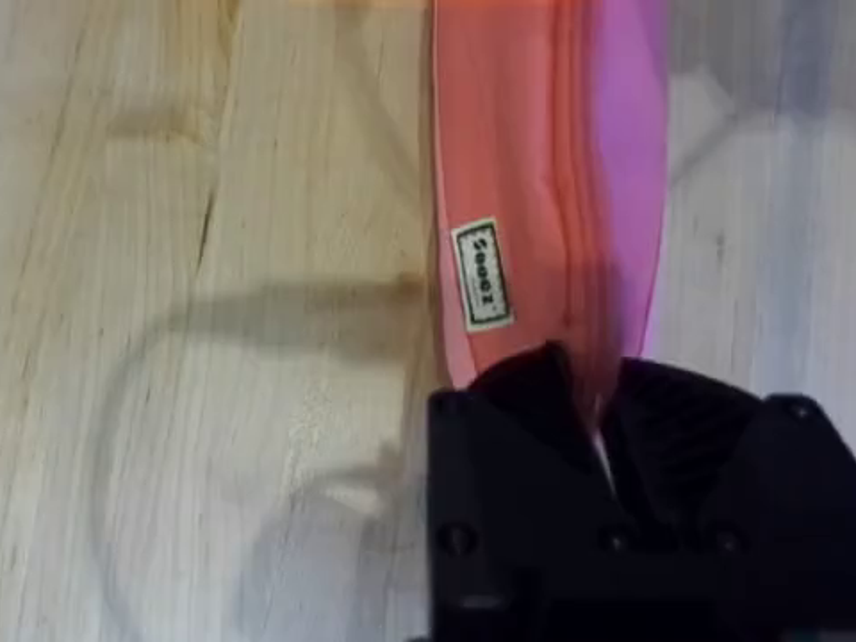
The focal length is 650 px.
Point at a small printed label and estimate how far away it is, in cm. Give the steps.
Position in the image: (489, 314)
Opposite edges: (470, 223), (490, 327)
Size in pixels = √((490 − 470)² + (327 − 223)²) = 106 px
Physical size ≈ 3.6 cm
Distance = focal length × physical size / size in pixels = 650 × 3.6 / 106 = 22.1 cm
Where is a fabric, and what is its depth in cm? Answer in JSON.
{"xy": [548, 74], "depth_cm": 19.0}
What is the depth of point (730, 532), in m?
0.11
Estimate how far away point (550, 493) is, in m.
0.12
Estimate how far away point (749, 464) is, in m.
0.12
